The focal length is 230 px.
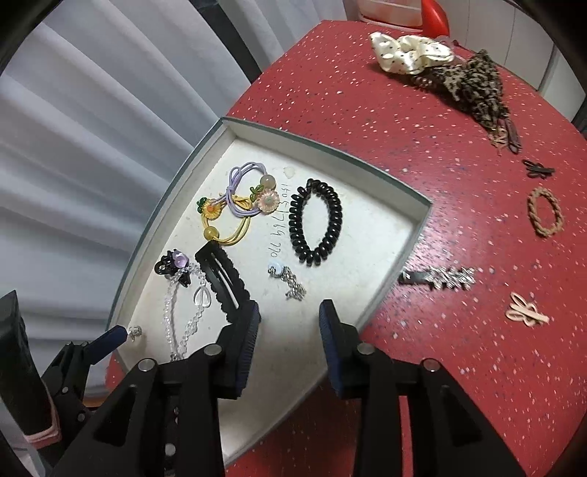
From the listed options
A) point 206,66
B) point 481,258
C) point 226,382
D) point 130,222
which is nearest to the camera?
point 226,382

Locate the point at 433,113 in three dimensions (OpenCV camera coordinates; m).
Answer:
(0.148, -0.138, 0.160)

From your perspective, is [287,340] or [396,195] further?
[287,340]

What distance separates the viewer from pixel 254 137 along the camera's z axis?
0.201 metres

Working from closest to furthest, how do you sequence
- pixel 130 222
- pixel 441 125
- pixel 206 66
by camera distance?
pixel 441 125
pixel 206 66
pixel 130 222

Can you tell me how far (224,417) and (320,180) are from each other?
9.10 inches

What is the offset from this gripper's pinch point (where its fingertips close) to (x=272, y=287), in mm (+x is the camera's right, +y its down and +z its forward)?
(-13, -7, 44)

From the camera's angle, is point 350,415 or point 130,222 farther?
point 130,222

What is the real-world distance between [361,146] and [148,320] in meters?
0.286

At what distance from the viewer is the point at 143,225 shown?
427mm

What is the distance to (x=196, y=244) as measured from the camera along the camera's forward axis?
0.685 ft

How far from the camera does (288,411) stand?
0.122 metres

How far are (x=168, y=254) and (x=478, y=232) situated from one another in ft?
0.885

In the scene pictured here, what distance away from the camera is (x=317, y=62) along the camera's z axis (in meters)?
0.224

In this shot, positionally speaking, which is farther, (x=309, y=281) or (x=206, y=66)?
(x=206, y=66)

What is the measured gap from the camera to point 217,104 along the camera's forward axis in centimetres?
39.5

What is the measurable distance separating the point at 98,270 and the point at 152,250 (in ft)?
1.068

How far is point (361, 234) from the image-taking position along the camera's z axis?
0.160m

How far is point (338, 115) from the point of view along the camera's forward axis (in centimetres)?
19.3

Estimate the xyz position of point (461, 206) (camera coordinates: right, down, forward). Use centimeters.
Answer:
(14.0, -3.5, 13.9)

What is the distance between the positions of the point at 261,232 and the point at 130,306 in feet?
0.633

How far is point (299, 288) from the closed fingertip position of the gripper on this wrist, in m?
0.038

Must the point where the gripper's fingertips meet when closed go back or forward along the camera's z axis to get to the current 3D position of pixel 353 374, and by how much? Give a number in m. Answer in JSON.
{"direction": "back", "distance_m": 0.058}

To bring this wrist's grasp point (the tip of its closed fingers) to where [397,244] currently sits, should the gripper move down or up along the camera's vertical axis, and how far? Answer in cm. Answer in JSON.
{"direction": "up", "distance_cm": 4.0}

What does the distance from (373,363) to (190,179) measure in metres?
0.225

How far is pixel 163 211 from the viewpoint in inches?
8.09

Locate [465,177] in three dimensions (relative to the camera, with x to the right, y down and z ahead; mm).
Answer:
(152, -62, 141)
